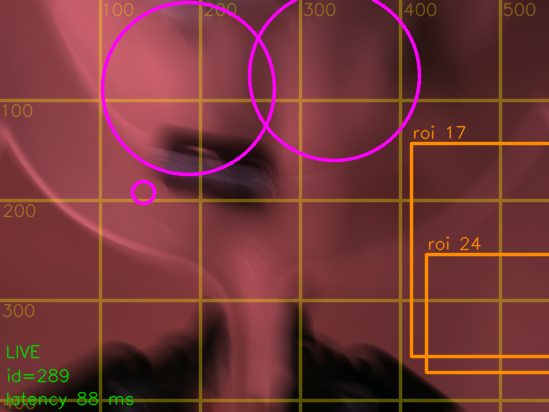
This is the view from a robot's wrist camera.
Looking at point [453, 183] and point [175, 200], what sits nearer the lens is point [453, 183].
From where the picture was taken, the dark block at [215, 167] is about 0.156 meters away.
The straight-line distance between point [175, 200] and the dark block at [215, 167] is 0.027 meters.
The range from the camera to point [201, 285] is 0.220 meters.
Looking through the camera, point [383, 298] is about 0.211 meters away.
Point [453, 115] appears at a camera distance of 0.151 meters.
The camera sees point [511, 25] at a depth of 0.131 meters.
